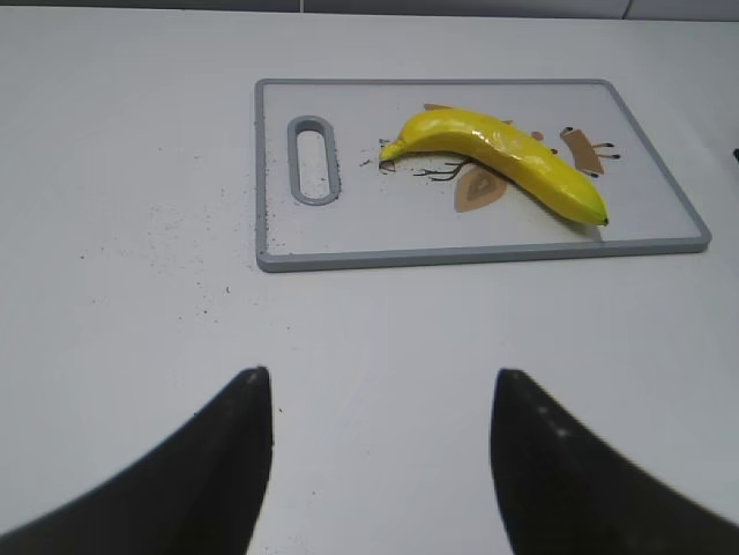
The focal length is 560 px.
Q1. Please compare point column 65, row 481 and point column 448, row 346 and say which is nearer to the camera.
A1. Point column 65, row 481

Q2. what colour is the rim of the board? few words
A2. Grey

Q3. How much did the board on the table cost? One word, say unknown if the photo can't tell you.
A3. Unknown

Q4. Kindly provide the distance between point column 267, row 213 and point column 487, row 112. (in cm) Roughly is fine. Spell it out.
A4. Twenty-four centimetres

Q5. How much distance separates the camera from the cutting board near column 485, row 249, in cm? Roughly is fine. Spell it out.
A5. Forty-three centimetres

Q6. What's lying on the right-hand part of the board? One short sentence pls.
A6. It's a banana, possibly a toy one.

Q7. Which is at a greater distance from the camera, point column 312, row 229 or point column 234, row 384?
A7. Point column 312, row 229

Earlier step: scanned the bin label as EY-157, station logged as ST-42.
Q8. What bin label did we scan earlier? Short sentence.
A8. The bin label scanned was EY-157.

